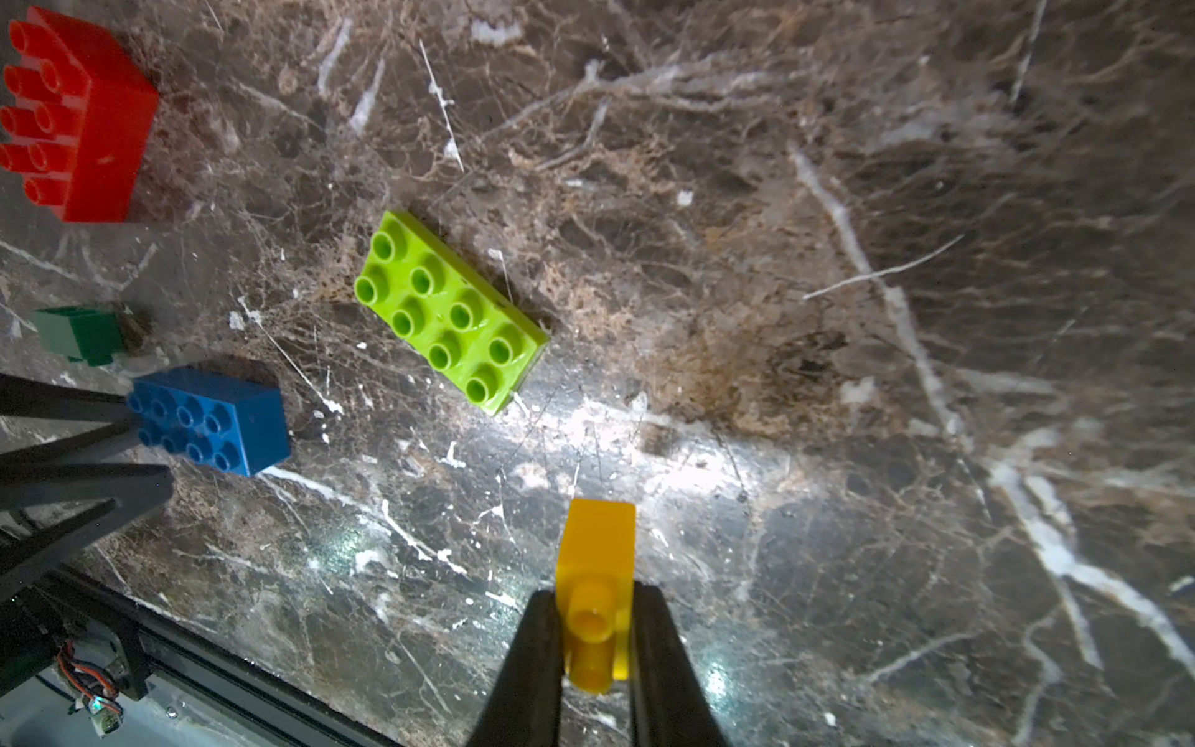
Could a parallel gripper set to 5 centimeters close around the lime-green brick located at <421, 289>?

Yes

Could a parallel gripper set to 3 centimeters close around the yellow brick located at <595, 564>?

Yes

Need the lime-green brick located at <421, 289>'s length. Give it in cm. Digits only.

6.2

